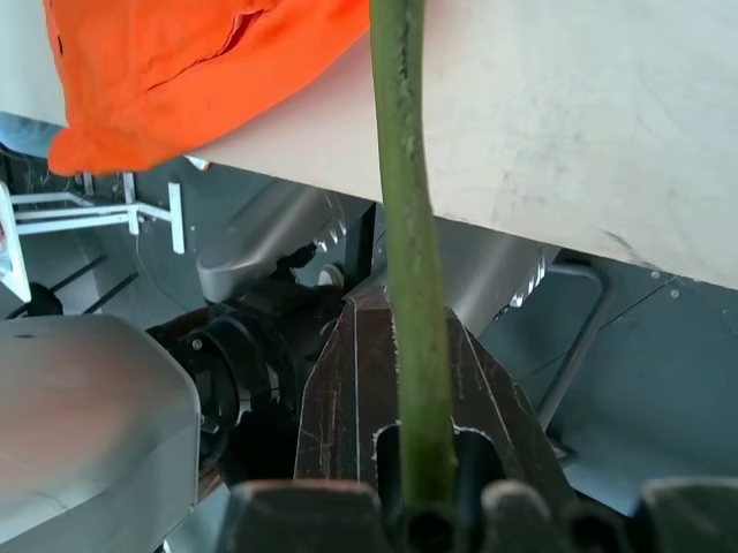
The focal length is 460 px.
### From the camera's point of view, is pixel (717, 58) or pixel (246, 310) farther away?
Pixel (246, 310)

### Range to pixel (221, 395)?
307mm

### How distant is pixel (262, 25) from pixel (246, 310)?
206mm

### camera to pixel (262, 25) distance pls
192mm

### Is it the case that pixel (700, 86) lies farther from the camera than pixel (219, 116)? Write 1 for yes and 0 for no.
0

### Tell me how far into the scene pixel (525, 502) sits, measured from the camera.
51mm

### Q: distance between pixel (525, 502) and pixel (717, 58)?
137mm

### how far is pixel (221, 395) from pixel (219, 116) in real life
182mm

